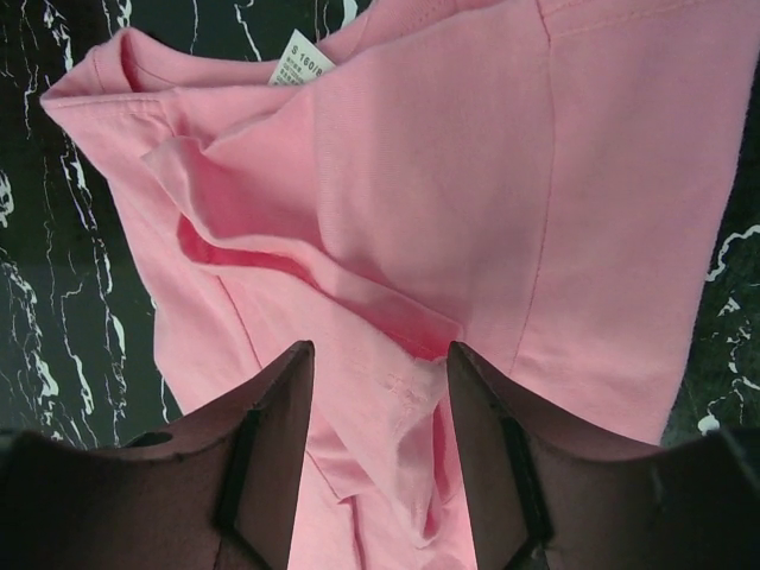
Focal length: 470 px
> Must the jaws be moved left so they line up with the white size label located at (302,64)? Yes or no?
yes
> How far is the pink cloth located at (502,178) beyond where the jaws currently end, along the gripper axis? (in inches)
1.6 in
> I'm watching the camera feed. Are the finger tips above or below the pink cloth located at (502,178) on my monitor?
below
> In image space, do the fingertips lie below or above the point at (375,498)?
above
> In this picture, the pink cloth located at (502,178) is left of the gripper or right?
right
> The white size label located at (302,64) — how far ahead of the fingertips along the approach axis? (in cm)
9.4 cm
